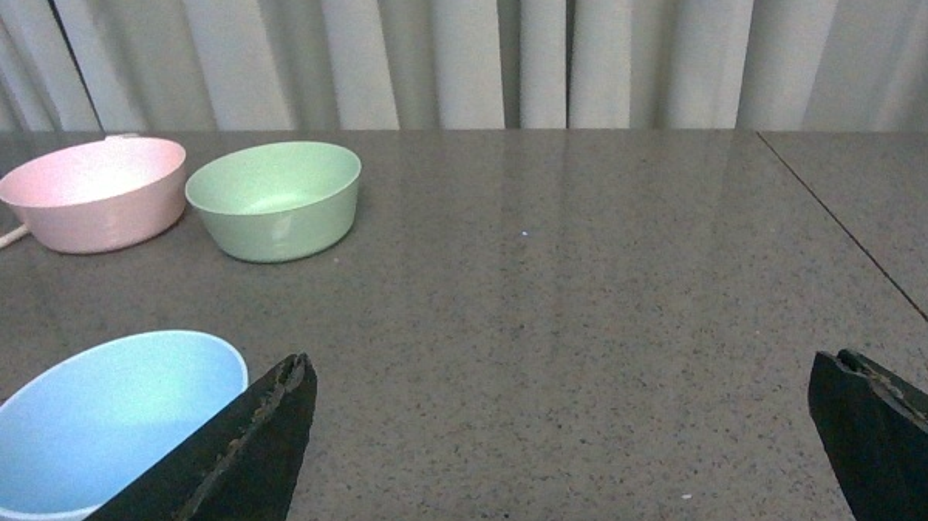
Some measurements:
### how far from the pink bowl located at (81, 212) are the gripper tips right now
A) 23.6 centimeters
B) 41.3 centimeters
B

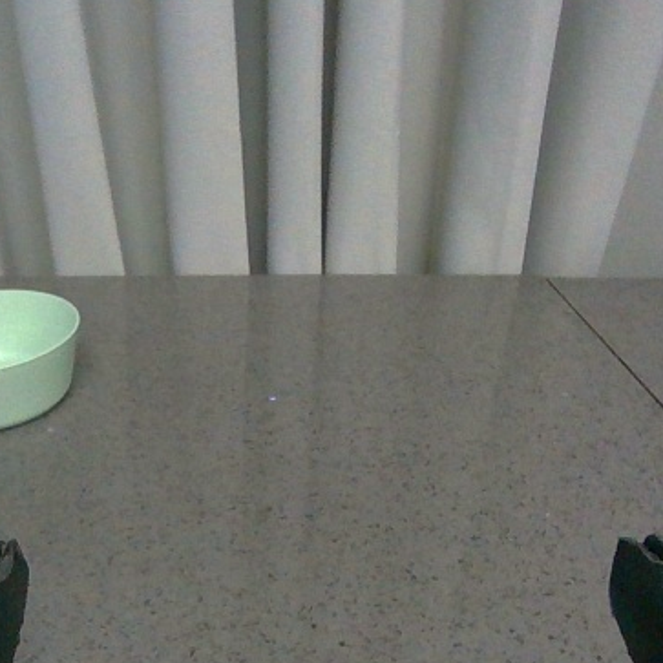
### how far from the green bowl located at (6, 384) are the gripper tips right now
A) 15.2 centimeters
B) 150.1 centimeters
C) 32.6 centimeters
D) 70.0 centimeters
C

